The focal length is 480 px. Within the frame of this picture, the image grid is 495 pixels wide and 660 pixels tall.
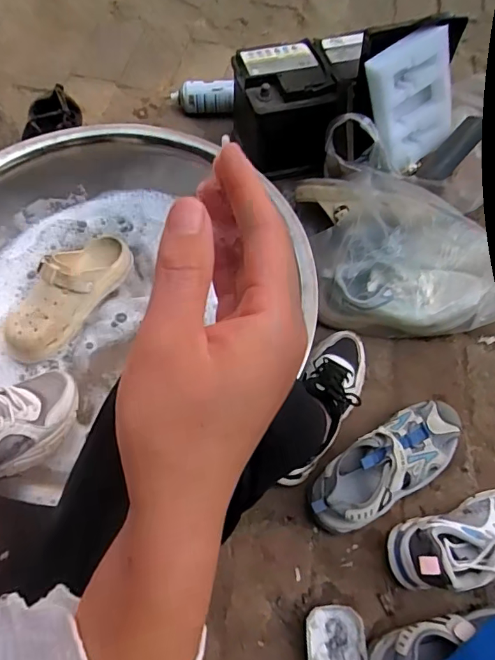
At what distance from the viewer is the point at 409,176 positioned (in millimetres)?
809

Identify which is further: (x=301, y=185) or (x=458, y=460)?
(x=301, y=185)

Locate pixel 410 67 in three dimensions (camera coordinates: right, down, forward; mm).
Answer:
(250, -402, 732)

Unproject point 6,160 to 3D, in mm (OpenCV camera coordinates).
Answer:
(-390, -274, 770)

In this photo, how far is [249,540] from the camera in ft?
2.282

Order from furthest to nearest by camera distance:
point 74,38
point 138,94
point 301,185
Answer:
1. point 74,38
2. point 138,94
3. point 301,185

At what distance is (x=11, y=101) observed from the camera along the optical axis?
1109mm

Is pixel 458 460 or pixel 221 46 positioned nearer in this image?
pixel 458 460

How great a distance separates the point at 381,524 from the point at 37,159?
31.25 inches

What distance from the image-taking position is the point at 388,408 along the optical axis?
77.4 centimetres

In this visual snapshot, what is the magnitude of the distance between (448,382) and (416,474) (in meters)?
0.183

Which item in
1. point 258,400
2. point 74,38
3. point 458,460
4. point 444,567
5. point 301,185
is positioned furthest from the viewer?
point 74,38

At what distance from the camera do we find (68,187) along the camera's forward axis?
861mm

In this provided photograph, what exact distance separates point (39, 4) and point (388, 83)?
3.050 ft

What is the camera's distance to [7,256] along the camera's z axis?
2.724 ft

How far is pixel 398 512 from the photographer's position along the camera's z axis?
2.297ft

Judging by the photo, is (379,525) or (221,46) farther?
(221,46)

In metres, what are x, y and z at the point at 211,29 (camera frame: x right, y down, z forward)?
(-0.084, -0.703, 1.116)

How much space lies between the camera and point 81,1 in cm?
118.5

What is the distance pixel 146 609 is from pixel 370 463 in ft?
1.729

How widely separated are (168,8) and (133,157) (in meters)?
0.584

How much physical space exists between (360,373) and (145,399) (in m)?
0.630

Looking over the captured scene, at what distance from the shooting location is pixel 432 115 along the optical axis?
30.92 inches
